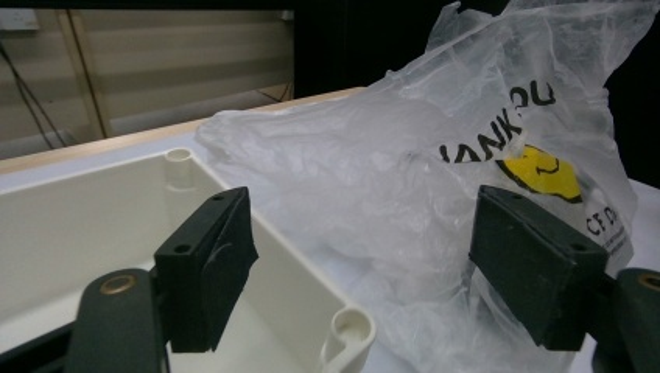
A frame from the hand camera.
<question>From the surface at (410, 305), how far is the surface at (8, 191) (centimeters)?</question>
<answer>about 24.3 cm</answer>
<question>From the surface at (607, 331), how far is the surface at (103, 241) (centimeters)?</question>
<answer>about 26.6 cm</answer>
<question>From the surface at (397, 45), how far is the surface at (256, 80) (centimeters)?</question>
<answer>about 80.6 cm</answer>
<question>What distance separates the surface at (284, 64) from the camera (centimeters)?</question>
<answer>about 183.6 cm</answer>
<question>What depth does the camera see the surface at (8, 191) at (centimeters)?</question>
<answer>about 18.6 cm</answer>
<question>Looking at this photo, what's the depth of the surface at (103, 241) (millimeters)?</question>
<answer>about 230 mm</answer>
